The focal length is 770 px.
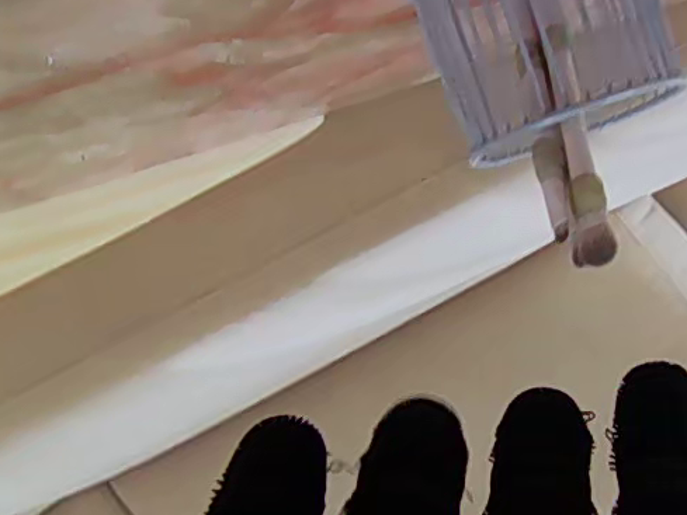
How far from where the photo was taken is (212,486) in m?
0.532

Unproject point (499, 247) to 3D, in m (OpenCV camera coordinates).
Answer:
(0.114, -0.008, 0.555)

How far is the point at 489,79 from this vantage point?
0.249m

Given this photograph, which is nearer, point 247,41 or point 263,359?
point 247,41

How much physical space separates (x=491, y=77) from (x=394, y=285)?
31.0 centimetres

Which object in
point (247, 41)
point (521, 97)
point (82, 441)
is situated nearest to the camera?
point (521, 97)

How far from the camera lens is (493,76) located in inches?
9.77

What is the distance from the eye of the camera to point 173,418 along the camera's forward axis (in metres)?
0.534

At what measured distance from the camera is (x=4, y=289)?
55.2cm

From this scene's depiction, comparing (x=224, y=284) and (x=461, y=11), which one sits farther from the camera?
(x=224, y=284)

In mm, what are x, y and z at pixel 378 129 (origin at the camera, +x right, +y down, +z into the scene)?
(28, -91, 570)

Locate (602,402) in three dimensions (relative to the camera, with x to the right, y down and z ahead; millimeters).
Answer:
(190, 107, 540)

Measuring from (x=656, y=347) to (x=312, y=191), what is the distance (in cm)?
27.8

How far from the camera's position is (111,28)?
1.089ft

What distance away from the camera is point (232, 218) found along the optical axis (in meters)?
0.556

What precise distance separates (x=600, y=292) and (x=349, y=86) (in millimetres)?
233

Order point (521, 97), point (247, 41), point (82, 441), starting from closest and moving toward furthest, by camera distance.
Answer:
point (521, 97) → point (247, 41) → point (82, 441)

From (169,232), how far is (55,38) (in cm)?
24.3

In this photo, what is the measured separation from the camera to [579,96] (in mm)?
232

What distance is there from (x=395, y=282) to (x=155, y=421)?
0.180 m

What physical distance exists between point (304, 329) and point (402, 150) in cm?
14.5

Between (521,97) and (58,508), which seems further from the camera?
(58,508)

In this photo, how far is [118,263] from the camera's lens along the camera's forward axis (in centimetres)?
55.2
